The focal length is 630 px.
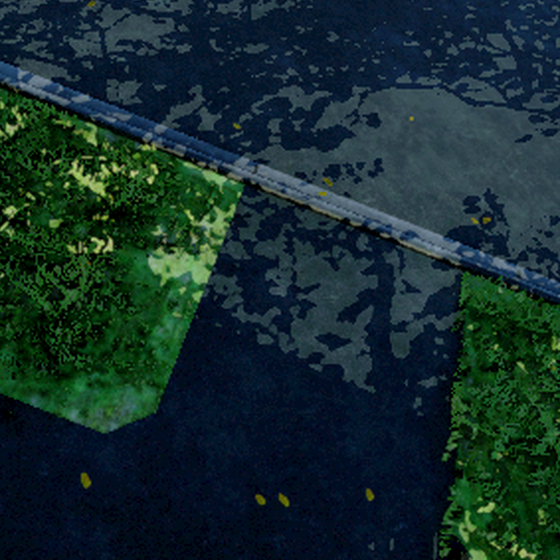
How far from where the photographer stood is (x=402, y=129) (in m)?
7.12

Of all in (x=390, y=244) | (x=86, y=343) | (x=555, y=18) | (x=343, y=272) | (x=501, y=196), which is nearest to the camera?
(x=86, y=343)

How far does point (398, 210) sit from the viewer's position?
6.49 m

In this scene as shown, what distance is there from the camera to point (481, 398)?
5514 mm

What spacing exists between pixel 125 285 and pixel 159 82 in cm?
252

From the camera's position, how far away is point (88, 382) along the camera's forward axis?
4506 millimetres

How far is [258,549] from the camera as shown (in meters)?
4.28

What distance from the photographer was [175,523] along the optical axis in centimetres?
420

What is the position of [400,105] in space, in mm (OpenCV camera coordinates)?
(1352, -2006, 7321)

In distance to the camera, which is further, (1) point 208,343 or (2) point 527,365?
(2) point 527,365

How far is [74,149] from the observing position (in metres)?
5.65

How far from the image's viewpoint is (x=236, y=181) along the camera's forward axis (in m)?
6.06

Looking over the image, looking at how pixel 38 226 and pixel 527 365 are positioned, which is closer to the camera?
pixel 38 226

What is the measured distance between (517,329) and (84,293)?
3937 mm

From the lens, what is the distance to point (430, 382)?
5424 millimetres

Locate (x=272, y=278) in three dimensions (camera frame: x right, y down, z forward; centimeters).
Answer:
(-9, -3, 552)

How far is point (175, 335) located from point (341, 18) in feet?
16.3

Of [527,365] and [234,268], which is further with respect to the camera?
[527,365]

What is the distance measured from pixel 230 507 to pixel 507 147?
208 inches

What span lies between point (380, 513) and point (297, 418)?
877mm

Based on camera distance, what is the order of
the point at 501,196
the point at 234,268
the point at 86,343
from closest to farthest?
the point at 86,343, the point at 234,268, the point at 501,196

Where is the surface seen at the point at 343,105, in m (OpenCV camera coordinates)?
(0.68, -1.94, 7.04)

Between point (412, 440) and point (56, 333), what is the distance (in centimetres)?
285
